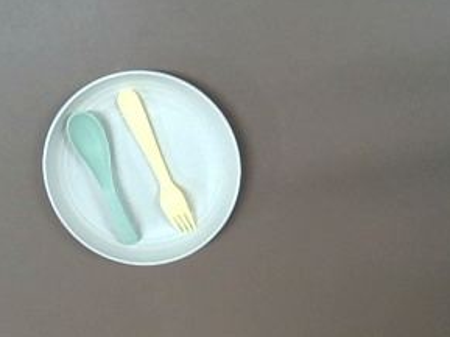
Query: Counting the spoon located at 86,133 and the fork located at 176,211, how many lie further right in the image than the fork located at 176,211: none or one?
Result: none
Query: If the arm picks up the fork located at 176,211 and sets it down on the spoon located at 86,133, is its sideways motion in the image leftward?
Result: yes
